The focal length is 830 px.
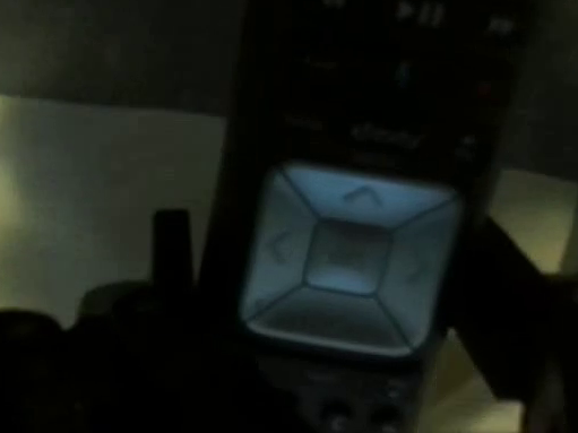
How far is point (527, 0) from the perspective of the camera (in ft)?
0.407

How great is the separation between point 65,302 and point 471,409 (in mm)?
104

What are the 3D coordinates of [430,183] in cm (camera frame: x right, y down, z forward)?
(2.2, -0.5, 13.5)

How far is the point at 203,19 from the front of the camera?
0.191 meters

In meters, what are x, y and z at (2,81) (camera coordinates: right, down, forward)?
(-0.068, -0.032, 0.190)

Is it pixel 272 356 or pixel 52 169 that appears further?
pixel 52 169

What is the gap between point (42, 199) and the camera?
202mm

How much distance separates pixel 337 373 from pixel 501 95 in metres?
0.054

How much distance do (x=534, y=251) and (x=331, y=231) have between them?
10.0cm

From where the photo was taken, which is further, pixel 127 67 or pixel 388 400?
pixel 127 67

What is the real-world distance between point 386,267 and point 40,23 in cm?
10.2

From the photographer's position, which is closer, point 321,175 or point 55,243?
point 321,175

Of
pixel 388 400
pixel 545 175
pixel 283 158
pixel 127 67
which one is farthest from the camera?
pixel 545 175

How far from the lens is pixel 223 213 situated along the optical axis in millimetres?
139

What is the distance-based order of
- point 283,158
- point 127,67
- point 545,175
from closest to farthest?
point 283,158 < point 127,67 < point 545,175

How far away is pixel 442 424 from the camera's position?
215 mm

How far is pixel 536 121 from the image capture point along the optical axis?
0.210m

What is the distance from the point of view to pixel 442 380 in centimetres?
22.4

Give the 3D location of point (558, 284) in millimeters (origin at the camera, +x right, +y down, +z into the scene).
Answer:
(42, 10, 140)

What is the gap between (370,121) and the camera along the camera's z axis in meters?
0.129

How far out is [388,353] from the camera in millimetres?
147

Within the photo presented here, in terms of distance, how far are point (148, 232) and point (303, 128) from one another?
91mm
